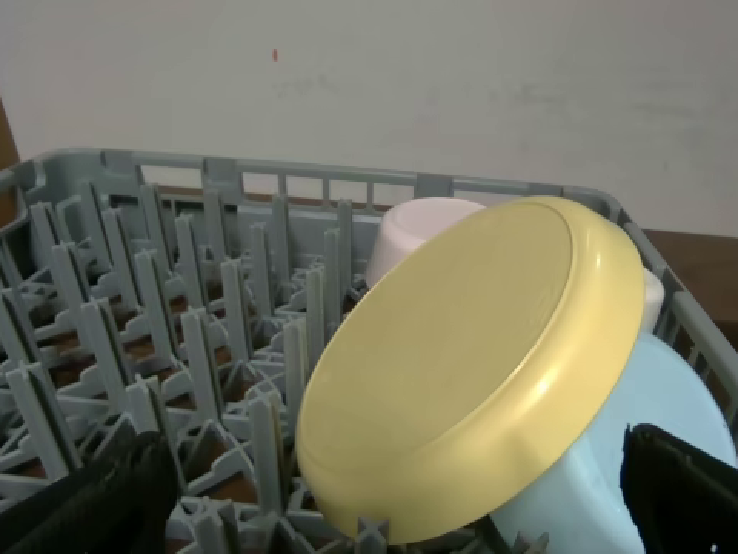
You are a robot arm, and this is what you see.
Question: Camera-to-plate at <466, 362> range?
Answer: 183 millimetres

Question: Pixel <480, 388> vs pixel <9, 245>: is the first one nearer the camera?
Answer: yes

Question: In this image, which is closer: pixel <412, 456> or pixel <692, 410>?
Answer: pixel <412, 456>

Question: Determine whether pixel <714, 23> or pixel <389, 367> is closer to the camera.
Answer: pixel <389, 367>

Question: Please tell me the depth of pixel <137, 88> as seen from the camera.
Answer: 592 millimetres

Question: Pixel <9, 245> to the plate at <466, 362>, how far?
Answer: 385 millimetres

